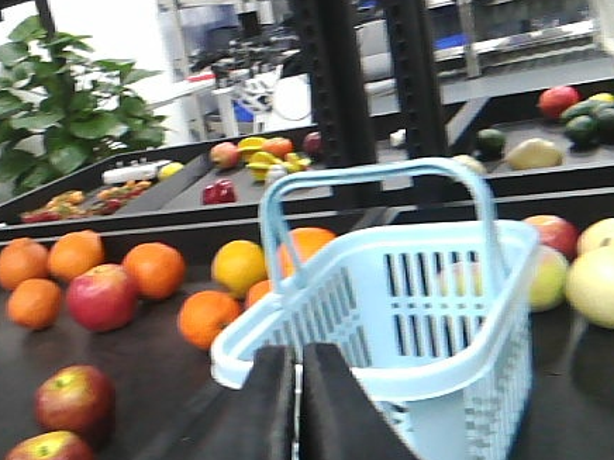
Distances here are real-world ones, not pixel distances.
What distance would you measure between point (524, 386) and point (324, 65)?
58.4 centimetres

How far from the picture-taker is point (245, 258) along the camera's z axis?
3.199 feet

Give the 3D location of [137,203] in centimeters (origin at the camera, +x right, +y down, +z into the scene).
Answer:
(-39.7, -6.2, 161.9)

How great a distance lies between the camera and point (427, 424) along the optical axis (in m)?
0.43

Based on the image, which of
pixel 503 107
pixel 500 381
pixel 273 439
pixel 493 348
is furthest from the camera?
pixel 503 107

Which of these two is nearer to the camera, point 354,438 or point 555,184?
point 354,438

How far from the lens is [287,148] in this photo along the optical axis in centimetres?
183.7

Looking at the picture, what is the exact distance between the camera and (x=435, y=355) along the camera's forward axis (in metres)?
0.71

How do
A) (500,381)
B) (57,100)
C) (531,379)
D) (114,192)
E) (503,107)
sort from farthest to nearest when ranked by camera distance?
(57,100) > (114,192) > (503,107) > (531,379) > (500,381)

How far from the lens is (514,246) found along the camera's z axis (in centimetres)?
61.3

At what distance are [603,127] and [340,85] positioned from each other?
0.60m

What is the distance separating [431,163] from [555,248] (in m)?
0.41

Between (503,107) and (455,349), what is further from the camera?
(503,107)

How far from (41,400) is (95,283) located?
31.5cm

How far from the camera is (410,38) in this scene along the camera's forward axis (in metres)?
0.96

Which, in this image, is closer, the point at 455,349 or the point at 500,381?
the point at 500,381

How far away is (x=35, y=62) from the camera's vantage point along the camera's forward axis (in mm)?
2992

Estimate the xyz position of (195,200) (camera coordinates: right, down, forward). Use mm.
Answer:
(-275, -72, 1699)

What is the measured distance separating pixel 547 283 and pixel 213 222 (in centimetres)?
69.3

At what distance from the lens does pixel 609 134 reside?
1.35 m

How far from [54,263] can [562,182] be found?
837 mm

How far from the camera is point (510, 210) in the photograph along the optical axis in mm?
954

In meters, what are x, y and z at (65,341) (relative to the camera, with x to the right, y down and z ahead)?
(-0.347, 0.160, 0.999)
